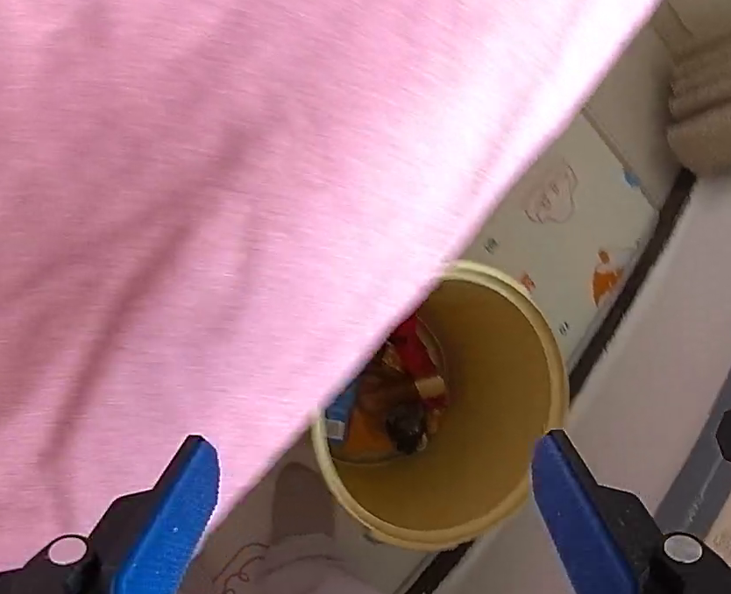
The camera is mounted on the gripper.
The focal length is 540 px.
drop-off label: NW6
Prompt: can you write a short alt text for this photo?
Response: a gripper's view down past a pink cloth into a round yellowish bin with some rubbish at the bottom.

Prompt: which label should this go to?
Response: it should go to the one labelled NW6.

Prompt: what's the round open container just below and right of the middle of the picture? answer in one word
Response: bin

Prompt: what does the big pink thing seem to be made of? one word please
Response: fabric

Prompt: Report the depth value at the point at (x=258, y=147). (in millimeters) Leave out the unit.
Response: 208

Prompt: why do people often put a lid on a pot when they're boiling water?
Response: it keeps the heat in so the water boils faster.

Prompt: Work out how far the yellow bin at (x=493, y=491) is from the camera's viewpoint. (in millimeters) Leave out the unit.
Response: 548

